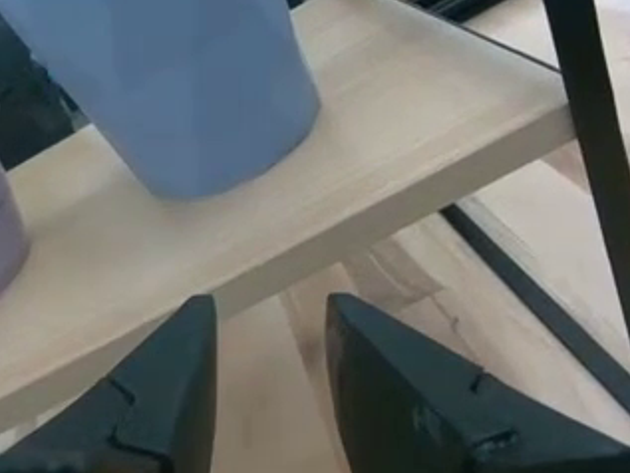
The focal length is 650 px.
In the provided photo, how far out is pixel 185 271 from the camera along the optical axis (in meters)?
0.191

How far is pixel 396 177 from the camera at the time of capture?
18.5 centimetres

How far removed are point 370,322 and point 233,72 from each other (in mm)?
123

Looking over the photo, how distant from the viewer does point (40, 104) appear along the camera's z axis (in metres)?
0.454

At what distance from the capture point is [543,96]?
0.184 meters

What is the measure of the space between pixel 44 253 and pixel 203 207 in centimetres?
7.3

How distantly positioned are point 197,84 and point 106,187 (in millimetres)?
92

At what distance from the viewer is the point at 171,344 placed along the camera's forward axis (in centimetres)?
8.3

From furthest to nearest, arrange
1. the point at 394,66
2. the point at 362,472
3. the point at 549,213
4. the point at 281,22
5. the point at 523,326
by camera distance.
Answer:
the point at 549,213 → the point at 523,326 → the point at 394,66 → the point at 281,22 → the point at 362,472

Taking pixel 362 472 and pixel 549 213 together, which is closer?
pixel 362 472

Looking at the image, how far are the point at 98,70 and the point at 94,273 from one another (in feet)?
0.227

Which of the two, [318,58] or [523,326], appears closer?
[318,58]

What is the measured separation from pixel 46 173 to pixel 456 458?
0.950 feet

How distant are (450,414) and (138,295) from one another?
14.1 centimetres

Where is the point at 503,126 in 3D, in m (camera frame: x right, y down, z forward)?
(0.049, -0.030, 0.182)

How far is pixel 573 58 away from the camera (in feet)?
0.548

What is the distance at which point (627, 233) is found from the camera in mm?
200

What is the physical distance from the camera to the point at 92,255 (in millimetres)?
222

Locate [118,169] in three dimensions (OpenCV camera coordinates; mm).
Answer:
(-86, -29, 272)

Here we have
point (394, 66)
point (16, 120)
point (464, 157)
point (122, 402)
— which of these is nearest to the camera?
point (122, 402)

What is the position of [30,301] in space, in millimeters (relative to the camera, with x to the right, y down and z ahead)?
(-100, 23, 215)

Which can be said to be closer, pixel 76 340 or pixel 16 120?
pixel 76 340

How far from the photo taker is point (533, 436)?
6.5cm
